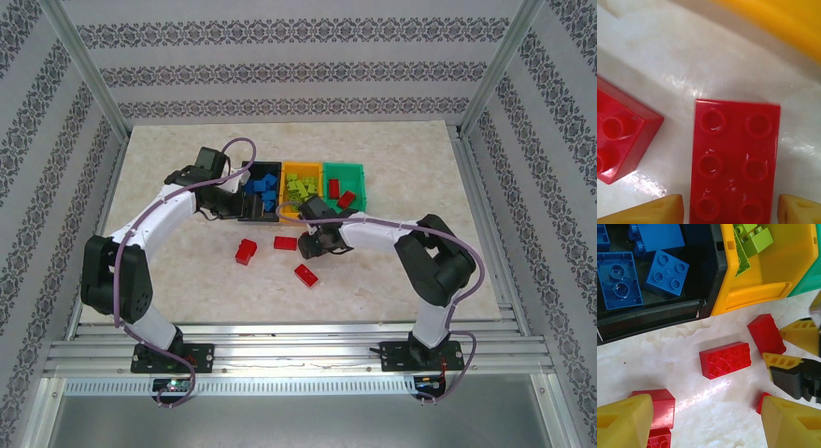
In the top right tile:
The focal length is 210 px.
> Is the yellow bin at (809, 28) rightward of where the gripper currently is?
Yes.
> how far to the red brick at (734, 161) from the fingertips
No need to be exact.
3 centimetres in a straight line.
